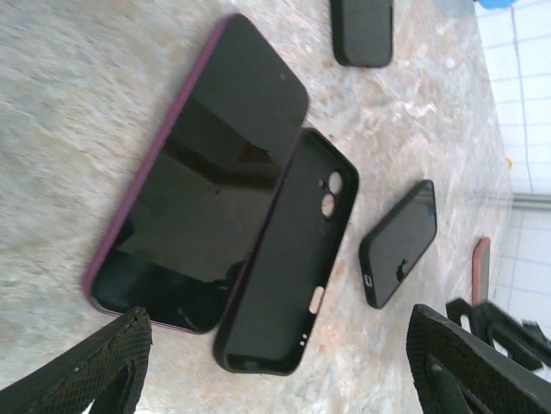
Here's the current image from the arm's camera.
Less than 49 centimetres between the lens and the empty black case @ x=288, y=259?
yep
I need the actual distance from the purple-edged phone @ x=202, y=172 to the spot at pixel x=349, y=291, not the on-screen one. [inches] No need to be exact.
7 inches
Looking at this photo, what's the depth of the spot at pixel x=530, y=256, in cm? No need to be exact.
83 centimetres
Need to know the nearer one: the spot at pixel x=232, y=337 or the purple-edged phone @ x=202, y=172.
the purple-edged phone @ x=202, y=172
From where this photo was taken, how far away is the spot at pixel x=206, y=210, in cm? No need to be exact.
16 centimetres
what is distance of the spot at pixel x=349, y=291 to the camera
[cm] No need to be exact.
28 centimetres
